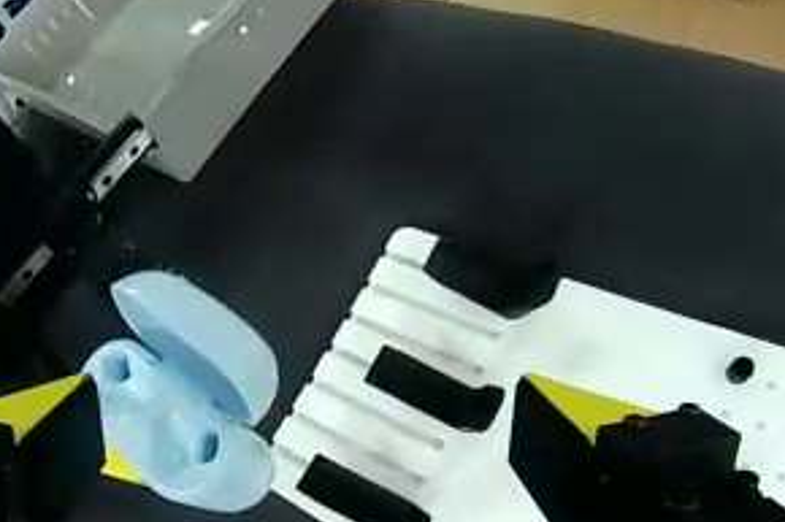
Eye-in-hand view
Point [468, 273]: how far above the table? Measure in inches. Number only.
1.3
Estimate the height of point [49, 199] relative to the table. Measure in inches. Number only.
6.7
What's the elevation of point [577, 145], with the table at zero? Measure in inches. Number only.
0.0
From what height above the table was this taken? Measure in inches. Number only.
10.8
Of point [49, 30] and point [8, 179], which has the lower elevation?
point [49, 30]
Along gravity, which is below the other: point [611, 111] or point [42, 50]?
point [611, 111]
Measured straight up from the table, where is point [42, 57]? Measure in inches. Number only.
1.2
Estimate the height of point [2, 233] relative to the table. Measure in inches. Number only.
6.9
